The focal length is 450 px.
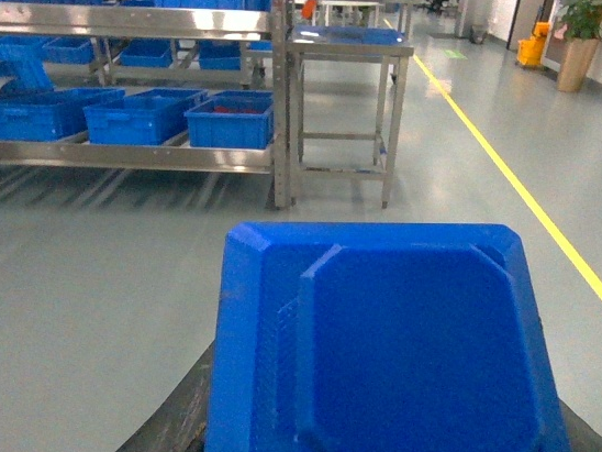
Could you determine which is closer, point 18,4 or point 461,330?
point 461,330

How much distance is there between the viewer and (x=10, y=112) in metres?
2.031

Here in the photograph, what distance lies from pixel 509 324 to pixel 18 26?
2155mm

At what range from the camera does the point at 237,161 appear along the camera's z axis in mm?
1957

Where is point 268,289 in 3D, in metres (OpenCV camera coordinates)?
(-0.005, 0.009, 0.063)

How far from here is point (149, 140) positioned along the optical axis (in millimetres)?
2010

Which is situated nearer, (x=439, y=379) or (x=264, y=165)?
(x=439, y=379)

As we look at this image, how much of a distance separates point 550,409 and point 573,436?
10 millimetres

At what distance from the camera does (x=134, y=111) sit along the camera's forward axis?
6.387 ft

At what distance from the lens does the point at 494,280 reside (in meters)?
0.063

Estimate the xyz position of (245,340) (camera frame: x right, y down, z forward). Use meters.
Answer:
(-0.008, 0.016, 0.062)

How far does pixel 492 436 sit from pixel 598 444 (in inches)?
0.92

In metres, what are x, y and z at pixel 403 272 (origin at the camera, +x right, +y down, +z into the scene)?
(0.015, 0.007, 0.063)

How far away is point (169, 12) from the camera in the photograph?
1.664 metres

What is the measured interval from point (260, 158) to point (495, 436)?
192.7 centimetres

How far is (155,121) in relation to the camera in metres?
1.981

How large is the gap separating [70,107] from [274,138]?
977 mm

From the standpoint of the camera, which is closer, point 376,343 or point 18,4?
point 376,343

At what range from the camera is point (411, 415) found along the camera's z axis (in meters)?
0.061

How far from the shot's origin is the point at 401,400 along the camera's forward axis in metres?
0.061

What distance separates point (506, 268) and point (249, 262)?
0.123 feet
